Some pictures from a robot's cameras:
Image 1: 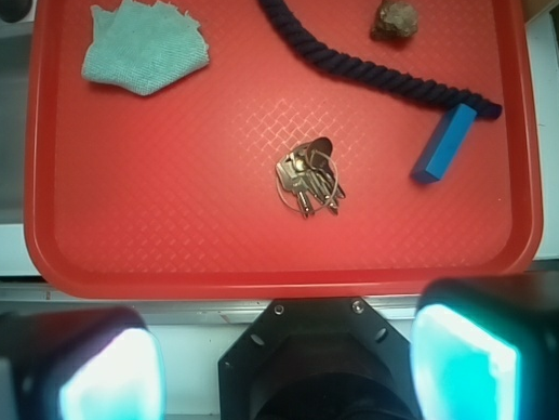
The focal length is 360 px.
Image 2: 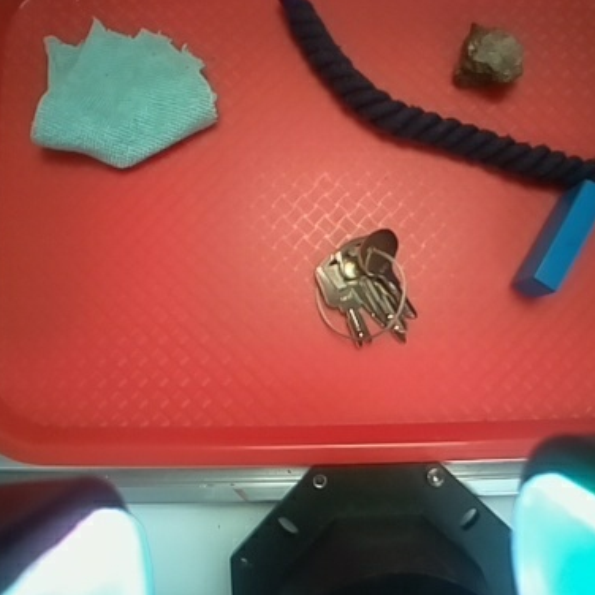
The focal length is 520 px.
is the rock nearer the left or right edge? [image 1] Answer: Right.
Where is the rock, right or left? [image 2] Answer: Right.
